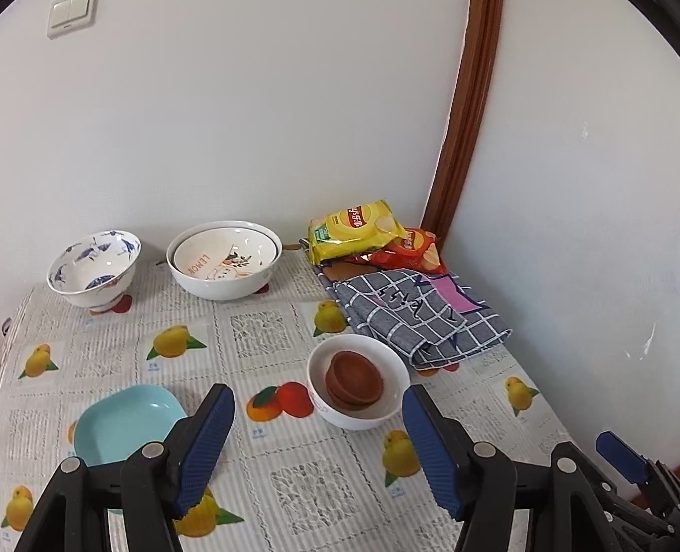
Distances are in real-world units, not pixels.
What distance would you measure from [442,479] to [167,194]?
0.579 metres

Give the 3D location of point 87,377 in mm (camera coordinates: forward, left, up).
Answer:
(294, 343, -129)

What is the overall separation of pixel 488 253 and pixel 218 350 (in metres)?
0.606

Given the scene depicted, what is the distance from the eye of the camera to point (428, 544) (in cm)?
22.2

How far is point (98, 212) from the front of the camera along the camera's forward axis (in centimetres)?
42.8

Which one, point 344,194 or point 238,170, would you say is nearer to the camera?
point 238,170

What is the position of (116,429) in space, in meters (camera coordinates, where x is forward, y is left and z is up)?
(0.246, 0.254, -0.168)

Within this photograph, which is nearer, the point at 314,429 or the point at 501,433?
the point at 314,429

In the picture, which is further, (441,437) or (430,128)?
(430,128)

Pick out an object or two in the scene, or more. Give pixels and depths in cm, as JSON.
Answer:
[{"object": "table", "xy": [272, 462], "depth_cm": 28.0}]

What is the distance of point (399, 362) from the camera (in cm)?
36.1

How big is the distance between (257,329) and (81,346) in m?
0.285

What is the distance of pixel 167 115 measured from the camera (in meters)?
0.408

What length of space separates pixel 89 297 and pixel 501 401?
64.4 centimetres

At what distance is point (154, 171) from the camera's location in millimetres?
450

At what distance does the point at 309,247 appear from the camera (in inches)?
23.09

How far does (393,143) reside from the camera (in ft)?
2.071

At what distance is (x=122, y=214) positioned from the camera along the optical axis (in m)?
0.457
